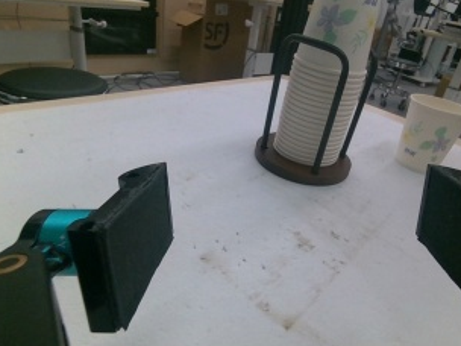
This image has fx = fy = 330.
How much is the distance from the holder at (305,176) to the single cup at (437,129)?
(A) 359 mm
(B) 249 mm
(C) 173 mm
C

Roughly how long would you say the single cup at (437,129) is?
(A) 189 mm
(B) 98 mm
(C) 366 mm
B

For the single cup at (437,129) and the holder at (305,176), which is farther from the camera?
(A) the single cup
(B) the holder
A

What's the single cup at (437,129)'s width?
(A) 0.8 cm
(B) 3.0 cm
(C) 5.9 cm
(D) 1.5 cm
C

